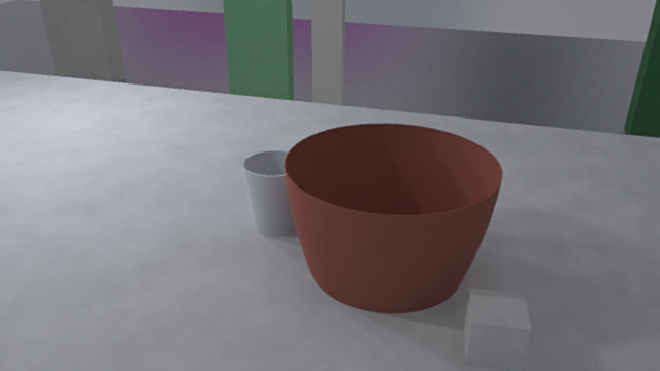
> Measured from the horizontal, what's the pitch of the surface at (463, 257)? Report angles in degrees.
78
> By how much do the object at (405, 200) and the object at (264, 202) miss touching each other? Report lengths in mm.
11
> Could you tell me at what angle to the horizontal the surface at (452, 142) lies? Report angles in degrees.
86
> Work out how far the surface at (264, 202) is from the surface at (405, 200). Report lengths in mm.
177
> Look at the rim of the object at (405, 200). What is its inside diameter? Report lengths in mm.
222
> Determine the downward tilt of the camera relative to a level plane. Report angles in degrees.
27
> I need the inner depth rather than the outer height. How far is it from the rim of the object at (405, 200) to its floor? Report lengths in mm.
123
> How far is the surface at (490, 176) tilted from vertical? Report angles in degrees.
6
